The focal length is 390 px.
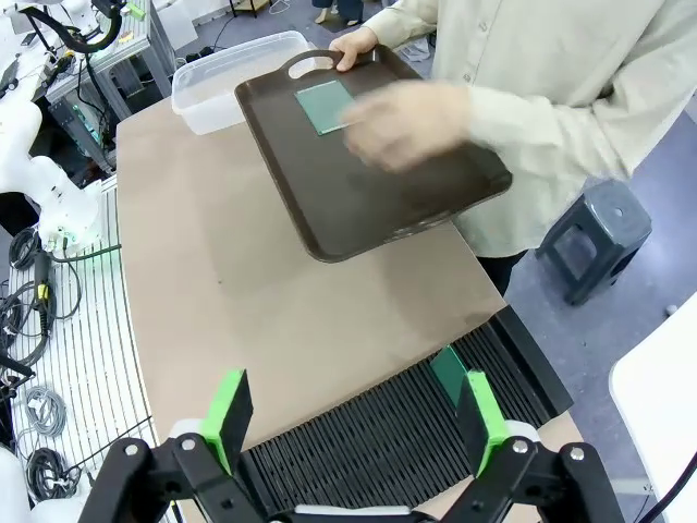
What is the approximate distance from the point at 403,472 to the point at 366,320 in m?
0.23

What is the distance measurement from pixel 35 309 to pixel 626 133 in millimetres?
1266

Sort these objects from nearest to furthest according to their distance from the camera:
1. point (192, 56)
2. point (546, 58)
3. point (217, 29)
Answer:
point (546, 58) → point (192, 56) → point (217, 29)

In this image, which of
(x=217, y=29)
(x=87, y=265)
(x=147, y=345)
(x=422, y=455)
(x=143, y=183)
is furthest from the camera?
(x=217, y=29)

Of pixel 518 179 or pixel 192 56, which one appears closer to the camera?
pixel 518 179

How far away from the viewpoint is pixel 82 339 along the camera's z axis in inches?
30.55

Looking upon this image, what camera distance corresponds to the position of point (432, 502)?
0.46 metres

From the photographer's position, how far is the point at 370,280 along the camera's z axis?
629mm

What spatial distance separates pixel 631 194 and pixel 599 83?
1137 millimetres

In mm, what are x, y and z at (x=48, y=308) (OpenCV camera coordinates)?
(-780, 96, 801)

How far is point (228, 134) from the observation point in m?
0.81

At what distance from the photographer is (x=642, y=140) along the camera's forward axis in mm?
371

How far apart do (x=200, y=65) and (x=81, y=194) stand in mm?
472

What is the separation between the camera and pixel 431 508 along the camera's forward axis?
1.512 ft

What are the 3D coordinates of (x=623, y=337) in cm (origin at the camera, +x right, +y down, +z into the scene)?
(118.1, 27.9, 136.4)

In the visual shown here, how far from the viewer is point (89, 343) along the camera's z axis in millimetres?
769

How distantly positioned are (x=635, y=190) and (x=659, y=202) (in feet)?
0.56

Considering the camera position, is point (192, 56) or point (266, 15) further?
point (266, 15)

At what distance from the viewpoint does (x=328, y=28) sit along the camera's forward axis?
2.42 meters

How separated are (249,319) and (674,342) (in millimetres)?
764

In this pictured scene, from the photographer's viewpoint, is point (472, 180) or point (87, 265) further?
point (87, 265)

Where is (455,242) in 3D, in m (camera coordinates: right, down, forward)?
(0.184, -0.050, 0.647)

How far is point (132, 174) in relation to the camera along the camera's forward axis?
31.33 inches
